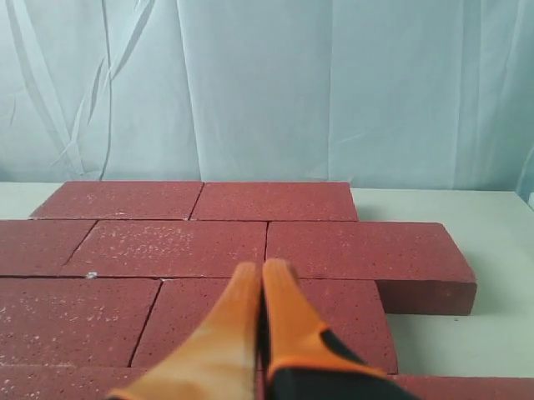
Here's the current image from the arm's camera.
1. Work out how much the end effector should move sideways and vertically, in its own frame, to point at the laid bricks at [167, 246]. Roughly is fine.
left 122 mm, down 190 mm
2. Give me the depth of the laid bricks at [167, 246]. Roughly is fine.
529 mm
